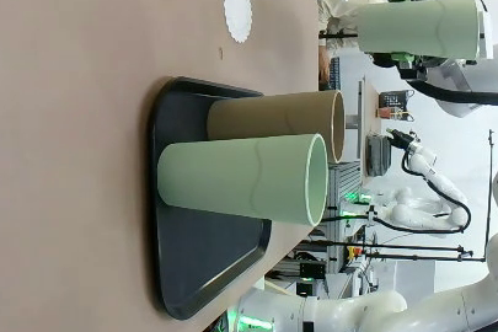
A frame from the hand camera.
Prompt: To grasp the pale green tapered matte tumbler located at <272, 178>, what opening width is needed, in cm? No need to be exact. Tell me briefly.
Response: My estimate is 7 centimetres.

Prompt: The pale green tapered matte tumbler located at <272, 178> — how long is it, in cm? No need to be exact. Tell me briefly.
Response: Roughly 16 centimetres at its longest.

